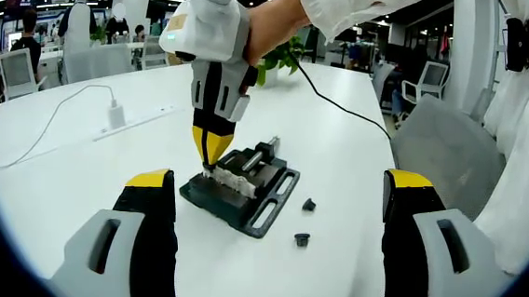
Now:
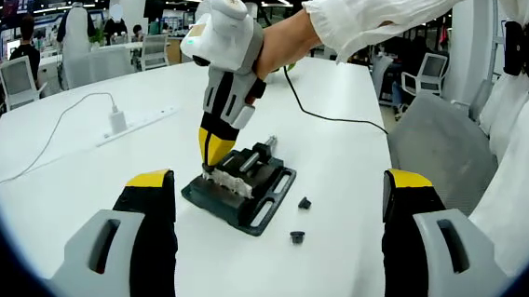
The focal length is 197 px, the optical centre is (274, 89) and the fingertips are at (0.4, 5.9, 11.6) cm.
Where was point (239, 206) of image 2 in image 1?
[241, 206]
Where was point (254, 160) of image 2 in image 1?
[257, 160]
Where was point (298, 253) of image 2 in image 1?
[301, 255]
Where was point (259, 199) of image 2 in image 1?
[262, 200]
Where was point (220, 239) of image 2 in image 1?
[221, 240]
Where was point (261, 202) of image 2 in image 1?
[263, 203]
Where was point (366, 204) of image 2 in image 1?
[368, 206]
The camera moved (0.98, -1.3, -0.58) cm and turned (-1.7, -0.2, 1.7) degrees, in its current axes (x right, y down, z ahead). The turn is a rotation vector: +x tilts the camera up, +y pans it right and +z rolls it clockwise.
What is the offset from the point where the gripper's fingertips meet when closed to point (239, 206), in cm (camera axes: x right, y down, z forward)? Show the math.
Match in image 1: (241, 206)
Lens distortion: too large to triangulate
Estimated depth ≈ 20.3 cm
Right of the camera ≈ -4.2 cm
Down from the camera ≈ 14.0 cm
From the fingertips = (right, down, depth) − fingertips = (-4.2, 14.0, 20.3) − (0.4, 5.9, 11.6) = (-4.6, 8.1, 8.7) cm
Between the fingers? no
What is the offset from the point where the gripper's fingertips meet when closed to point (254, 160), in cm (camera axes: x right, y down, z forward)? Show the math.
Match in image 1: (257, 160)
Lens distortion: small
Without the rotation = (257, 160) rotated by (1.7, 0.2, -1.7) degrees = (260, 154)
Disparity in x = 260 − 254 = 6 px, too small to triangulate
Estimated depth ≈ 30.6 cm
Right of the camera ≈ -3.3 cm
Down from the camera ≈ 11.6 cm
From the fingertips = (right, down, depth) − fingertips = (-3.3, 11.6, 30.6) − (0.4, 5.9, 11.6) = (-3.7, 5.7, 19.0) cm
Between the fingers? no
